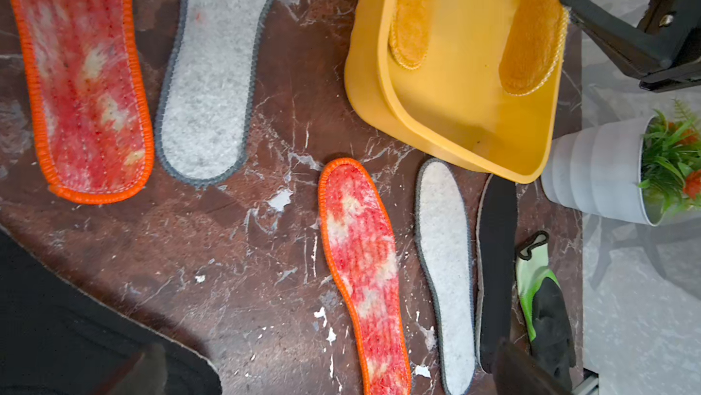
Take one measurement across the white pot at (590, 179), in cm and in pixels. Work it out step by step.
Actual size ≈ 11.0 cm
Edges: (595, 126), (601, 215)
Size in the image = √((601 − 595)² + (215 − 126)²) = 89 px
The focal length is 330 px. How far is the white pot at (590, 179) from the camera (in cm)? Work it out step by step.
Distance = focal length × actual size ÷ size in the image = 330 × 11.0 ÷ 89 = 40.8 cm
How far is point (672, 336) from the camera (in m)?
0.513
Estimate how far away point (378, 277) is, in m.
0.304
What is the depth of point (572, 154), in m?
0.442
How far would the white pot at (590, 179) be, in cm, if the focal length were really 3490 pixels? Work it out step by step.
Distance = focal length × actual size ÷ size in the image = 3490 × 11.0 ÷ 89 = 431.3 cm
